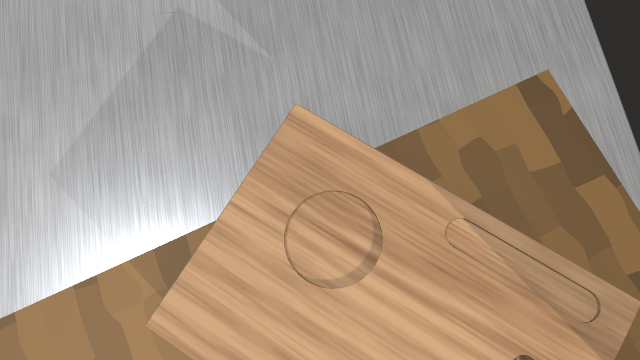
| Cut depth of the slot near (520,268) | 0.3 centimetres |
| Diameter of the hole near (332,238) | 4.9 centimetres |
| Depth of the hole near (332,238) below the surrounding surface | 0.3 centimetres |
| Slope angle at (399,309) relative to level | 0° |
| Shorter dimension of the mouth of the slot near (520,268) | 1.6 centimetres |
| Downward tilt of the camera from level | 75° |
